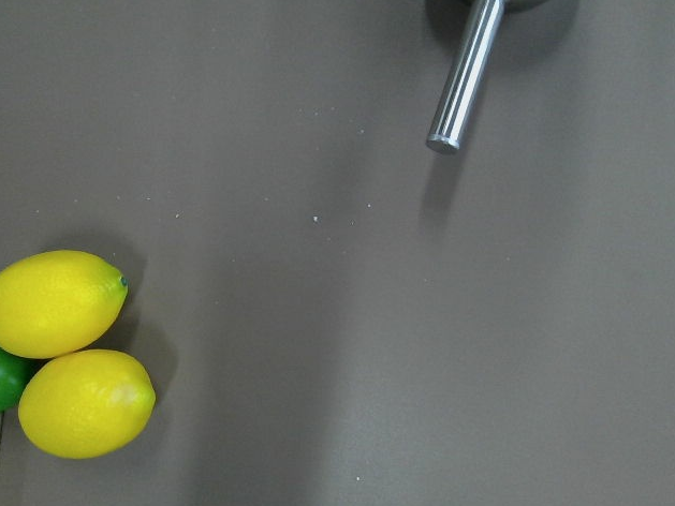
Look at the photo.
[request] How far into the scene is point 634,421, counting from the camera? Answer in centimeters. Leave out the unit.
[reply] 31.0
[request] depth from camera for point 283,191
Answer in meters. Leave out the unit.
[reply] 0.338
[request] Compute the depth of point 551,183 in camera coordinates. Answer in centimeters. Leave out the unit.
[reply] 31.6
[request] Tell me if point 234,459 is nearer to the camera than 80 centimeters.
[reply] Yes.
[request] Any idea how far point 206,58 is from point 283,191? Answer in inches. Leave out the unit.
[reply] 4.3
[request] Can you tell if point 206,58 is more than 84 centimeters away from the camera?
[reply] No.
